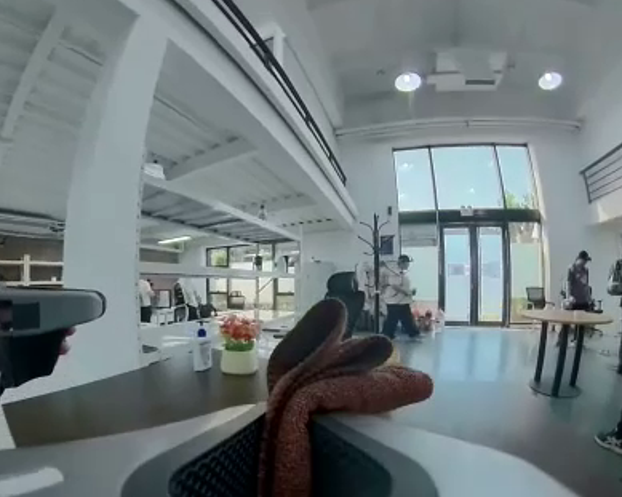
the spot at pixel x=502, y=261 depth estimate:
4.44 m.
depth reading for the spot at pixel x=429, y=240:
4.98 m.
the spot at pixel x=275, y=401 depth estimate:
0.08 m.
